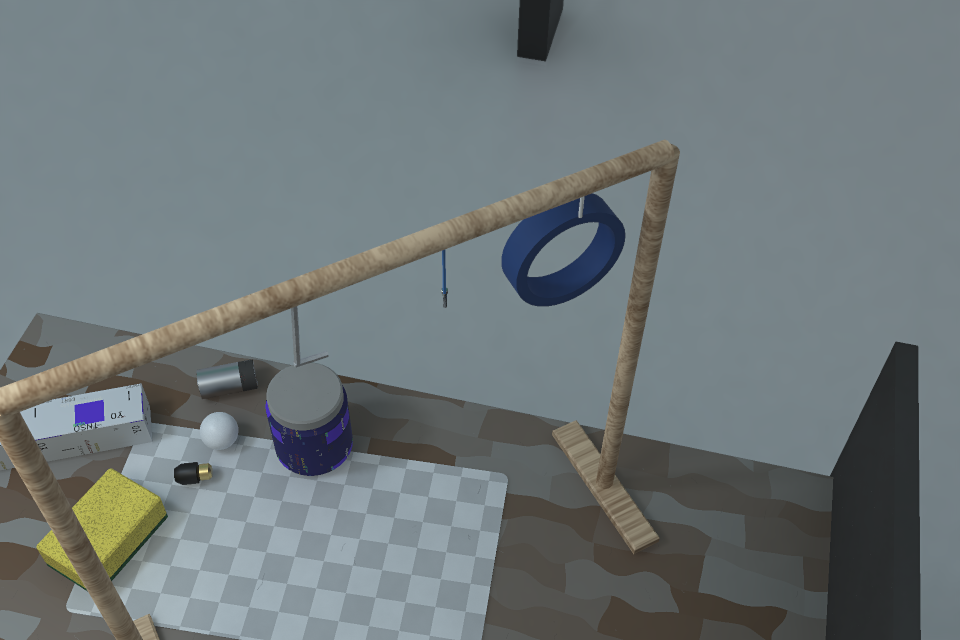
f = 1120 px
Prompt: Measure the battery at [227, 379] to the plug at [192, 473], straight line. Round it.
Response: 0.1 m

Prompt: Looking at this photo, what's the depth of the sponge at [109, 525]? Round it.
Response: 1.1 m

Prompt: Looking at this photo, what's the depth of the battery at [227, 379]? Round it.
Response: 1.2 m

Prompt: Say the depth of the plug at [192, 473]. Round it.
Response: 1.1 m

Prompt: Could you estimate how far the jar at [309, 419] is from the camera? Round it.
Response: 1.1 m

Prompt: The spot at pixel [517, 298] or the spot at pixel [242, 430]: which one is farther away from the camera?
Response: The spot at pixel [517, 298]

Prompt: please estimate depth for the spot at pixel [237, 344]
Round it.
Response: 2.4 m

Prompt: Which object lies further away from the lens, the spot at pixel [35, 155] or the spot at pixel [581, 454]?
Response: The spot at pixel [35, 155]

